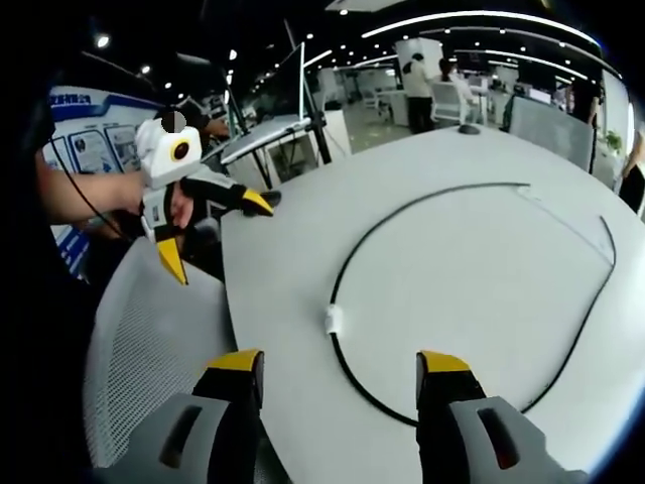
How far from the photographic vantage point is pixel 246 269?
0.337 metres

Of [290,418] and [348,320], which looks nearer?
[290,418]

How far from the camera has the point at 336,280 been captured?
0.886 ft

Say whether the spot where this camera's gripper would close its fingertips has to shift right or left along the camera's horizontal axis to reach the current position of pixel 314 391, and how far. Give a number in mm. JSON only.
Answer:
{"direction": "left", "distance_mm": 21}

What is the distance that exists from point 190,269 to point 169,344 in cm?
14.2

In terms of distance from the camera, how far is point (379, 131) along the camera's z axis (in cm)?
333.5

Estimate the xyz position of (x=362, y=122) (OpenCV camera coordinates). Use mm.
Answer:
(639, -2750, 3952)

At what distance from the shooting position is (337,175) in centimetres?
52.2

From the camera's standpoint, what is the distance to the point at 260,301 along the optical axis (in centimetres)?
28.1

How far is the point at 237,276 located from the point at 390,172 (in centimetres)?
40.2

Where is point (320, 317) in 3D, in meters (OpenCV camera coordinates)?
(-0.013, 0.078, 0.243)

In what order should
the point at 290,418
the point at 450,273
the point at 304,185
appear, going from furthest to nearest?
1. the point at 304,185
2. the point at 450,273
3. the point at 290,418

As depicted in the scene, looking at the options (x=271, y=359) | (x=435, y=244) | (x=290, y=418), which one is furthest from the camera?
(x=435, y=244)

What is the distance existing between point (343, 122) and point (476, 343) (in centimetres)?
201.9

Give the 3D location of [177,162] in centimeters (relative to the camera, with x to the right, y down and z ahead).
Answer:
(-17.3, -9.9, 17.7)

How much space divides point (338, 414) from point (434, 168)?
1.703 feet

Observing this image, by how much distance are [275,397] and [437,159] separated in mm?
609

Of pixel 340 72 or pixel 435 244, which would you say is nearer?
pixel 435 244

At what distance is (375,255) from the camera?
0.294 m

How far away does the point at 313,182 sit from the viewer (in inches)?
20.66

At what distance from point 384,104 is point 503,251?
4.687 m

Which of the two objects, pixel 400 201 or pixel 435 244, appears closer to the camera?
pixel 435 244

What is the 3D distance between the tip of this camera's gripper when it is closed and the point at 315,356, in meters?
0.099

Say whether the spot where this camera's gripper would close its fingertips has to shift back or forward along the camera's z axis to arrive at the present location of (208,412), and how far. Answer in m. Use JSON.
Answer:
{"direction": "back", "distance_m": 0.078}

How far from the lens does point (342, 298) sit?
256 millimetres

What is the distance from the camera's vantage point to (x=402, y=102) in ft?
9.740

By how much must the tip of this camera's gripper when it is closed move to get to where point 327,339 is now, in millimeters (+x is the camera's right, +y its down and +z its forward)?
(-10, 35, 95)
